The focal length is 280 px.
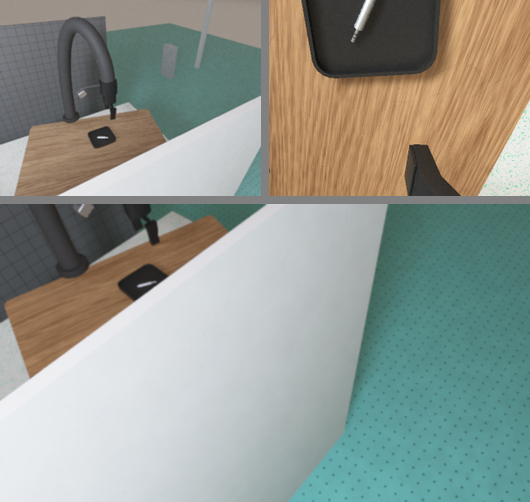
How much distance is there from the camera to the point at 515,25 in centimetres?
27.5

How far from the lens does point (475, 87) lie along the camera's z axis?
0.304 meters

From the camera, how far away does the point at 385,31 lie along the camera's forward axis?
264mm

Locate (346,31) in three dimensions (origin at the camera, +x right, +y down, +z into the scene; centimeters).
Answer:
(-5.0, -6.2, 26.0)

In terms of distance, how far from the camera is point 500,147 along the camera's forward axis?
0.344m

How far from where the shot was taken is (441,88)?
0.988 ft

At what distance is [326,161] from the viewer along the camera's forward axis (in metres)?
0.339

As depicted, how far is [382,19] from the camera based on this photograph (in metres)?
0.258

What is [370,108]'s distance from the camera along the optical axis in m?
0.306

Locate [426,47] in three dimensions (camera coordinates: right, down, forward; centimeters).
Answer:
(2.5, -4.7, 27.5)

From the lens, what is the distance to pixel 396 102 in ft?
1.000
